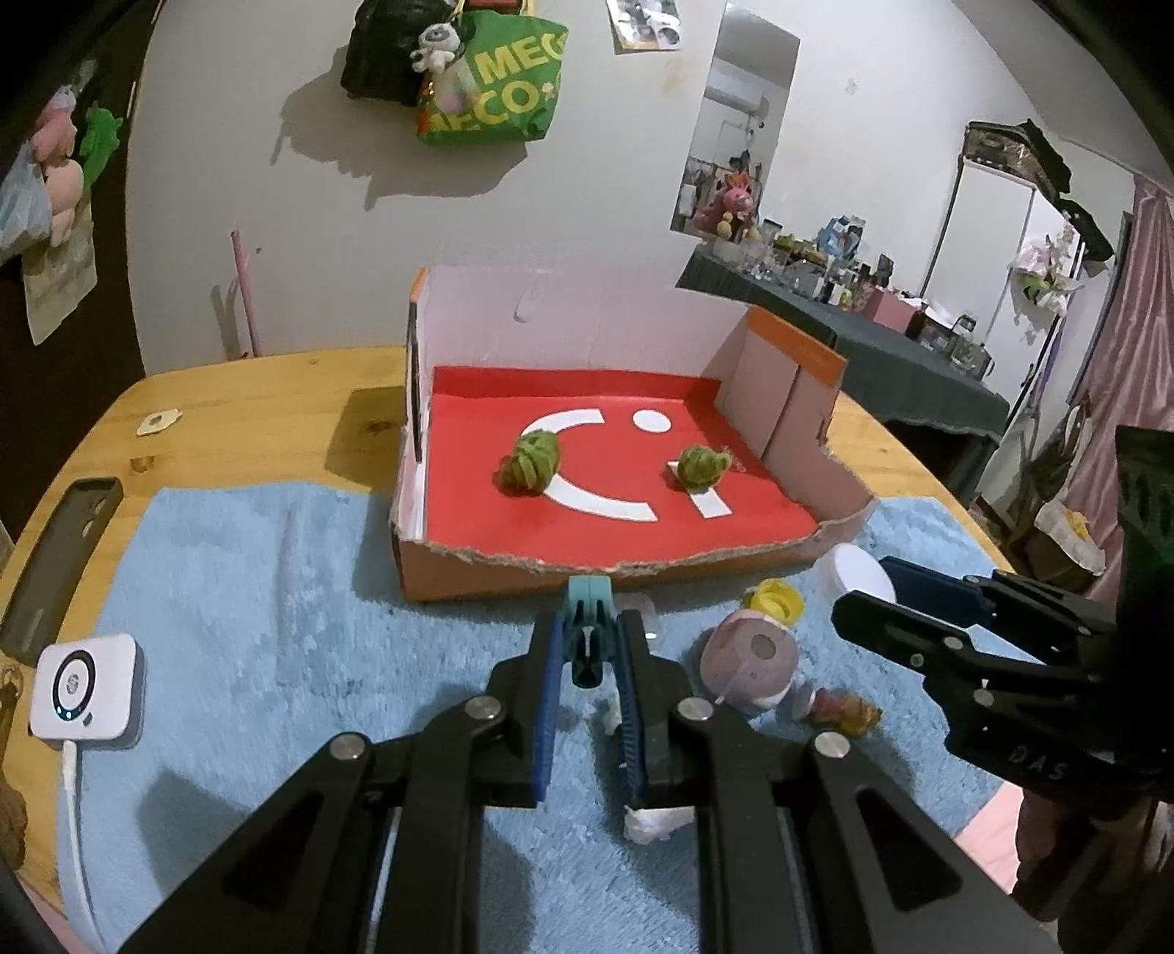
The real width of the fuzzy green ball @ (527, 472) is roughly 1.2in.
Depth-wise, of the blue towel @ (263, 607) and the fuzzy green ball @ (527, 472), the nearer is the blue towel.
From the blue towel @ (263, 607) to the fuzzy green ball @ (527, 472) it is 6.6in.
